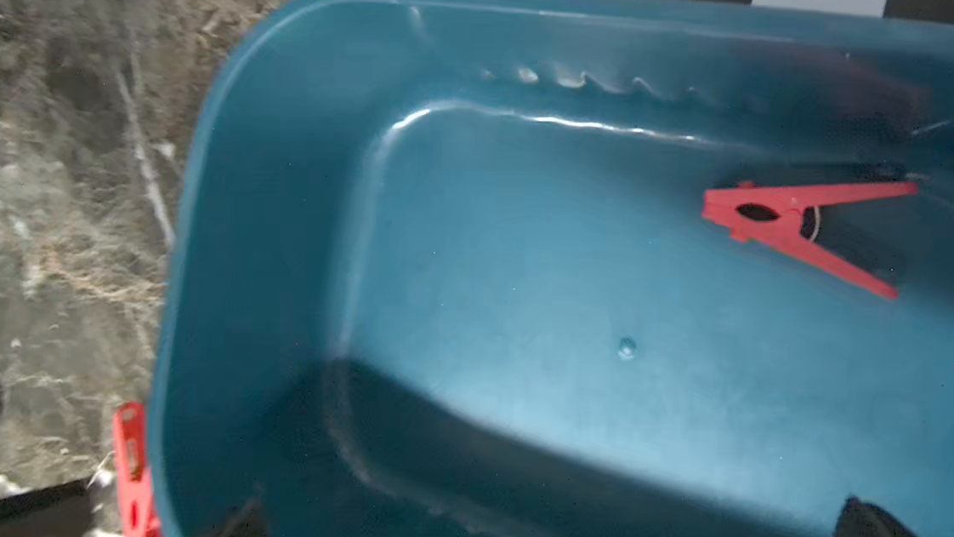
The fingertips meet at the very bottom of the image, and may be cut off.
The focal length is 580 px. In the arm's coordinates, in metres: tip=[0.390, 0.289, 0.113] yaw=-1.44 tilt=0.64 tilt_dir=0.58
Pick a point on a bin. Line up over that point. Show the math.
Bin: pixel (265, 105)
Spot straight below the gripper: (635, 404)
Offset right in the image: about -0.104 m
Offset up in the image: about 0.086 m
Image right, in the arm's axes = (cos(yaw), sin(yaw)) = (cos(-1.44), sin(-1.44)) = (0.130, -0.991)
Image up, in the arm's axes = (-sin(yaw), cos(yaw)) = (0.991, 0.130)
Move = offset right * image right + offset up * image up = -0.104 * (0.130, -0.991) + 0.086 * (0.991, 0.130) = (0.072, 0.114) m
Goal = tip + move = (0.390, 0.289) + (0.072, 0.114) = (0.462, 0.403) m
Distance to move = sqrt(0.072^2 + 0.114^2) = 0.135 m
Lined up before moving (within 0.02 m)? 0.135 >= 0.02, so no
